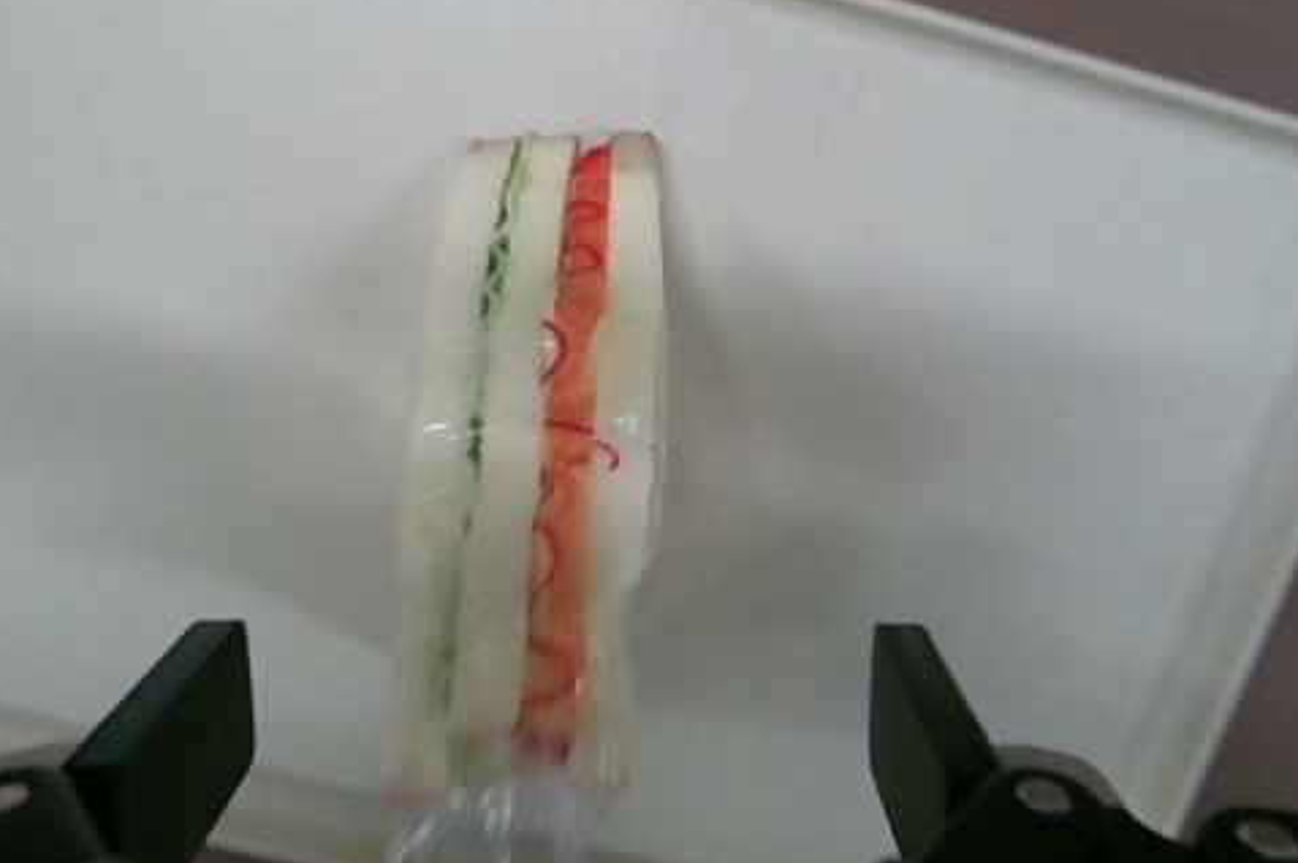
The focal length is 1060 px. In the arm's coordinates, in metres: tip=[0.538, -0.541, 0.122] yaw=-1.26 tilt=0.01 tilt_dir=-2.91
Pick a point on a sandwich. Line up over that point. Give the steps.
Sandwich: pixel (536, 451)
Spot straight below the gripper: (585, 529)
Offset right in the image ≈ -0.010 m
Offset up in the image ≈ 0.014 m
Image right, in the arm's axes = (cos(yaw), sin(yaw)) = (cos(-1.26), sin(-1.26)) = (0.306, -0.952)
Image up, in the arm's axes = (-sin(yaw), cos(yaw)) = (0.952, 0.306)
Move = offset right * image right + offset up * image up = -0.010 * (0.306, -0.952) + 0.014 * (0.952, 0.306) = (0.010, 0.014) m
Target = tip + move = (0.538, -0.541) + (0.010, 0.014) = (0.548, -0.527) m
Length of the move = sqrt(0.010^2 + 0.014^2) = 0.017 m
Lined up to begin with (within 0.02 m)? 0.017 < 0.02, so yes
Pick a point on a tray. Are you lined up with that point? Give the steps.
Tray: pixel (992, 343)
Spot straight below the gripper: (585, 529)
Offset right in the image ≈ 0.102 m
Offset up in the image ≈ 0.020 m
Image right, in the arm's axes = (cos(yaw), sin(yaw)) = (cos(-1.26), sin(-1.26)) = (0.306, -0.952)
Image up, in the arm's axes = (-sin(yaw), cos(yaw)) = (0.952, 0.306)
Move = offset right * image right + offset up * image up = 0.102 * (0.306, -0.952) + 0.020 * (0.952, 0.306) = (0.050, -0.091) m
Target = tip + move = (0.538, -0.541) + (0.050, -0.091) = (0.588, -0.632) m
Length of the move = sqrt(0.050^2 + (-0.091)^2) = 0.104 m
Lined up (within 0.02 m)? 0.104 >= 0.02, so no
